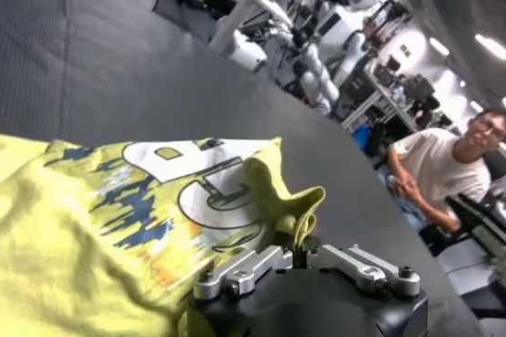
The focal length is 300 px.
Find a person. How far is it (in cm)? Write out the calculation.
Location: (445, 175)
Endpoints: (418, 132), (490, 185)
Span in pixels = √((490 - 418)² + (185 - 132)²) = 89 px
Actual span ≈ 44.2 cm
Distance = focal length × actual span / span in pixels = 300 × 44.2 / 89 = 149.0 cm
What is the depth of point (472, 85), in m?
5.749
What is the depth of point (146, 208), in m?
0.218
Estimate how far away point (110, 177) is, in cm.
21.8
